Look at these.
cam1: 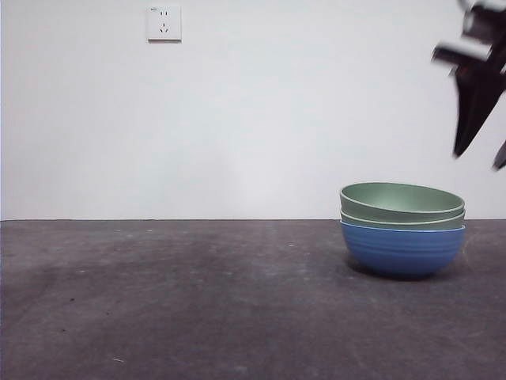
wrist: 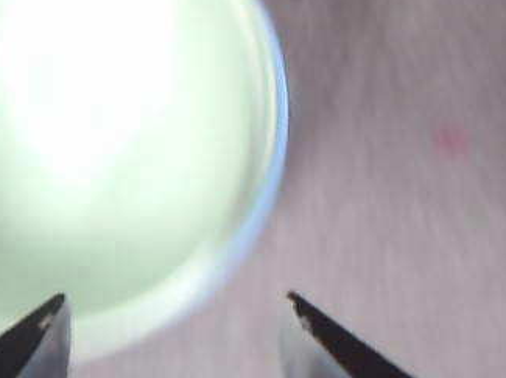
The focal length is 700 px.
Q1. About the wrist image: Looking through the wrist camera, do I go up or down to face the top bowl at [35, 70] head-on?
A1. up

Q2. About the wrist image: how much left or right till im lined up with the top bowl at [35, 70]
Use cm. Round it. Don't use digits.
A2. left five centimetres

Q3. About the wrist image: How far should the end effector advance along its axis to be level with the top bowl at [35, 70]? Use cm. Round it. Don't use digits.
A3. thirteen centimetres

